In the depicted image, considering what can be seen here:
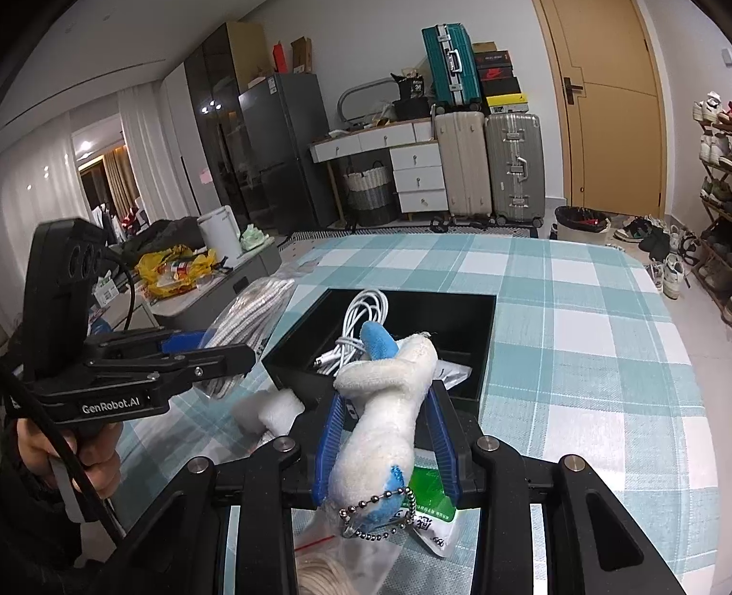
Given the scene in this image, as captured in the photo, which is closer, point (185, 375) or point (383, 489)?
point (383, 489)

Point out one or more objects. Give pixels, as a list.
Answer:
- bead chain [375,536]
- black box [471,378]
- white cable [353,325]
- bagged cord coil [322,579]

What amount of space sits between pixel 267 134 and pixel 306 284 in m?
2.29

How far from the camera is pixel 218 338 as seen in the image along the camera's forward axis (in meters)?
0.17

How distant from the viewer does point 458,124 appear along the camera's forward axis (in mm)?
1530

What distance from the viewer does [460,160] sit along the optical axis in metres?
1.67

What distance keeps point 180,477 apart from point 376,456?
0.173 feet

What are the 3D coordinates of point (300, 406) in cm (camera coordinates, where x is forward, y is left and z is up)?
(24.3, 5.9, -9.6)

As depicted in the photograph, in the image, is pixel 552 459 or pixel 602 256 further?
pixel 602 256

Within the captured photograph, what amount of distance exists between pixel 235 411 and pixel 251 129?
272.9cm

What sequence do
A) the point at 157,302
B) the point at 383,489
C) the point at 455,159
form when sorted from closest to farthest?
the point at 383,489 → the point at 157,302 → the point at 455,159

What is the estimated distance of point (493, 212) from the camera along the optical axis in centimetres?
182.8

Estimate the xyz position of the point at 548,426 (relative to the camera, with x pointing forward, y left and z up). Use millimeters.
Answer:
(197, -155, -108)

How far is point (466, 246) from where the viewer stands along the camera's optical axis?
0.53 m

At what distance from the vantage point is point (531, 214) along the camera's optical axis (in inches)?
65.53

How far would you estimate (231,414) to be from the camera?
29.1cm

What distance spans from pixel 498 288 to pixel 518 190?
1.61 meters

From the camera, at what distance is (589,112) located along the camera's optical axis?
4.395ft
